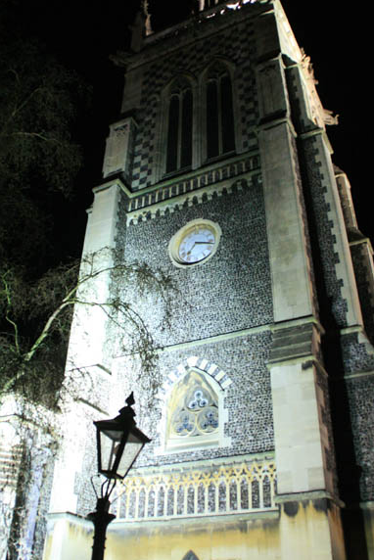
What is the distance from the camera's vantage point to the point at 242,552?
10.4 metres

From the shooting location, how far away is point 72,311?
12.1m

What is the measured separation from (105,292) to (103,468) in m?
8.99

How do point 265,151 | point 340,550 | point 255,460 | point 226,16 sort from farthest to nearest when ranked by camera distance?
point 226,16
point 265,151
point 255,460
point 340,550

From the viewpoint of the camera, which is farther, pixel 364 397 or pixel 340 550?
pixel 364 397

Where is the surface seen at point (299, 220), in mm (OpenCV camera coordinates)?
(2663, -1409, 13136)

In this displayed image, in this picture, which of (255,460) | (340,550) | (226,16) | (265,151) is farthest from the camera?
(226,16)

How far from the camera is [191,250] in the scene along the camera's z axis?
1503 cm

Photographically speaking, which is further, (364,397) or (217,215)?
(217,215)

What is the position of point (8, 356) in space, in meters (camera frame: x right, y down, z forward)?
(-3.05, 1.31, 9.40)

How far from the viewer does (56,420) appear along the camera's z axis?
432 inches

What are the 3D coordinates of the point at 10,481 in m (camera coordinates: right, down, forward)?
(-3.59, 4.09, 11.26)

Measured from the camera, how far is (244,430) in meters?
11.6

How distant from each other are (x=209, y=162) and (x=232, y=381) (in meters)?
7.35

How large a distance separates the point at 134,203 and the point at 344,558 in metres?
11.4

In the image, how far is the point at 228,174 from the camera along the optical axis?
15734 mm

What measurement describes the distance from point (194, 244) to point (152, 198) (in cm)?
268

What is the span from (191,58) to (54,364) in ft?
47.0

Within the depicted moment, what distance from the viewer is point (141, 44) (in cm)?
2262

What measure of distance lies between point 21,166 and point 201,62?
10299mm

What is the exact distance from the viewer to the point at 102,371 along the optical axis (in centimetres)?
1368

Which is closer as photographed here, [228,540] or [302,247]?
[228,540]

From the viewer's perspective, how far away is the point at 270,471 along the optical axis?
35.5 ft
